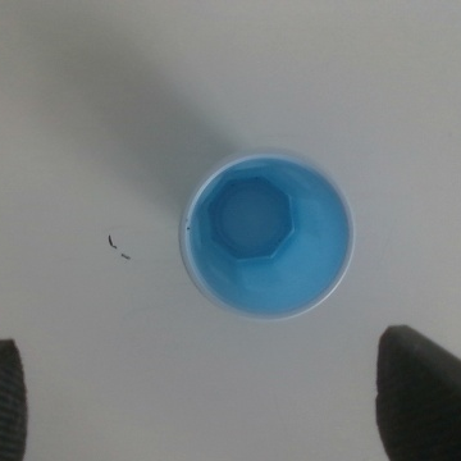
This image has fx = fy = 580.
When listing objects in order starting from the image's right edge, does the cup come after or before the gripper?
Answer: before
To grab the cup, should the gripper head left or right in the camera's view?
Answer: right
